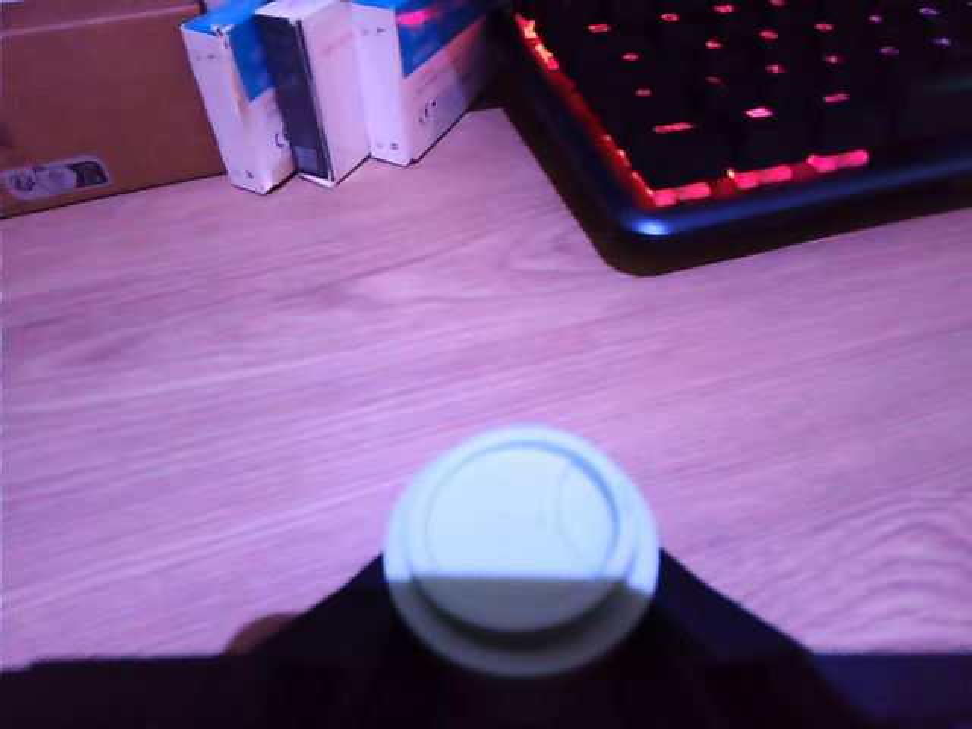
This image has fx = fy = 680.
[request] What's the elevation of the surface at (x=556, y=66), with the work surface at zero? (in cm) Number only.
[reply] 3.2
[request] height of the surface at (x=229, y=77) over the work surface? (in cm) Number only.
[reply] 3.9
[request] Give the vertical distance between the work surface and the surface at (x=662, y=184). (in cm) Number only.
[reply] 2.7
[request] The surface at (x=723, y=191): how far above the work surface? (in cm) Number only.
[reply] 2.3
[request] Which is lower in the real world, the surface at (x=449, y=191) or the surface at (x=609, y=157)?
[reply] surface at (x=449, y=191)
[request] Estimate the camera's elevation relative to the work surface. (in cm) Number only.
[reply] 12.0
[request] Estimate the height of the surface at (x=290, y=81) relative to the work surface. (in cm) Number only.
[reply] 3.4
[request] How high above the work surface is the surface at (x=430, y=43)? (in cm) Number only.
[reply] 3.5
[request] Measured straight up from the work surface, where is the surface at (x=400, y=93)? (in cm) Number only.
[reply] 2.6
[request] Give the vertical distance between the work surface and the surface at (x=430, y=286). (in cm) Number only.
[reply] 0.0
